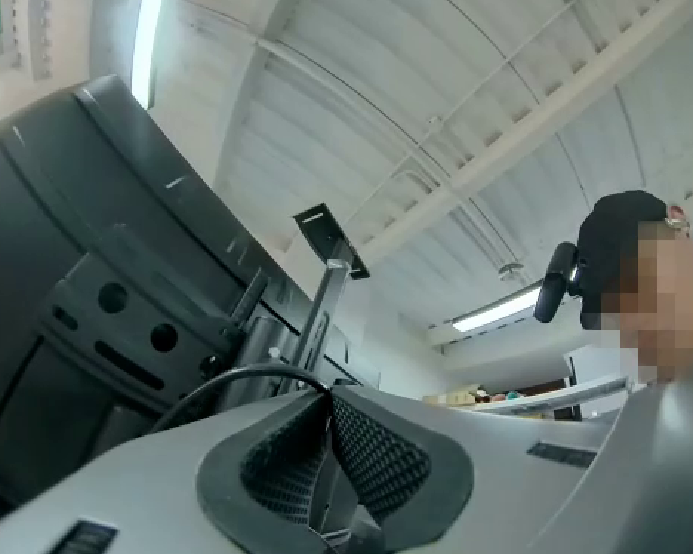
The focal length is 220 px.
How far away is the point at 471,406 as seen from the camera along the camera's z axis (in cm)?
187.9

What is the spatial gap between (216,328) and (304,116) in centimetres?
160.1

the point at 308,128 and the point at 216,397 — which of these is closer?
the point at 216,397

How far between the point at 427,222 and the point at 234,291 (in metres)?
1.521

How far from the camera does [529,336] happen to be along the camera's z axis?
2304 millimetres

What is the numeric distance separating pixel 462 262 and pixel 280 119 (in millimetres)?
1975

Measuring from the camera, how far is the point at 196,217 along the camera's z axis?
344 millimetres

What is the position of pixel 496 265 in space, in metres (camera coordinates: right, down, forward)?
(1.409, -0.098, 1.900)

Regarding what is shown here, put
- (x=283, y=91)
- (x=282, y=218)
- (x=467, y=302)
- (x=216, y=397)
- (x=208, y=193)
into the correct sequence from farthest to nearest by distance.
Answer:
(x=467, y=302) → (x=282, y=218) → (x=283, y=91) → (x=208, y=193) → (x=216, y=397)

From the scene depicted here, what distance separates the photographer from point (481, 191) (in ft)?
4.791

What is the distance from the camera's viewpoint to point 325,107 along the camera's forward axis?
125.9 centimetres

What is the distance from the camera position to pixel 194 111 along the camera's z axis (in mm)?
1277

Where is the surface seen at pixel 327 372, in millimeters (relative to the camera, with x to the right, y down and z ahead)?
(-47, 254, 565)

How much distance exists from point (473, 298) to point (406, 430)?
8.854 feet

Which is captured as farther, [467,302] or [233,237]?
[467,302]

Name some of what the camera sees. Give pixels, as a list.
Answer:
- cable (237, 371)

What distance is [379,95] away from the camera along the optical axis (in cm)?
115.4

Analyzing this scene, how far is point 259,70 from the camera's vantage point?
1.085m
